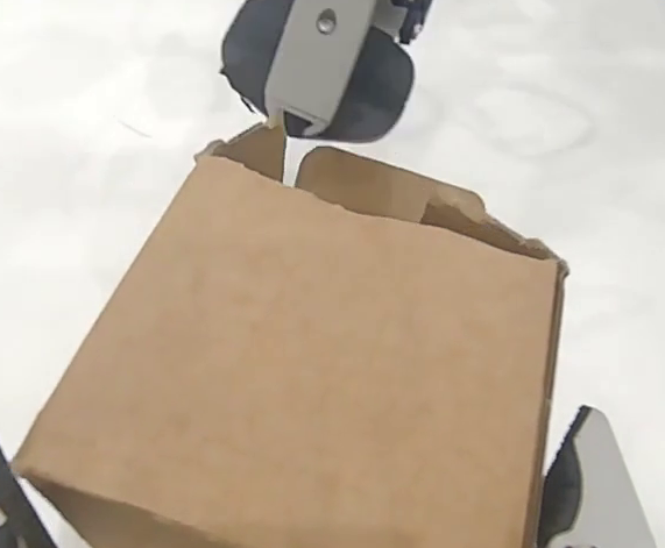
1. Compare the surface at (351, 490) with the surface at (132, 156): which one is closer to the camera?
Of the two, the surface at (351, 490) and the surface at (132, 156), the one nearest the camera is the surface at (351, 490).
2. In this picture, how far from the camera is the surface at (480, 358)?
From where the picture was taken, the surface at (480, 358) is about 103 mm away.
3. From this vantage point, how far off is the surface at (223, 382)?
The surface at (223, 382) lies at roughly 92 mm from the camera.
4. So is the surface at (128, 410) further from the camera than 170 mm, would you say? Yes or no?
no
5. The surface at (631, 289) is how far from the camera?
Seen from the camera, the surface at (631, 289) lies at a depth of 236 mm.
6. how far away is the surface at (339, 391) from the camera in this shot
The surface at (339, 391) has a depth from the camera of 94 mm.
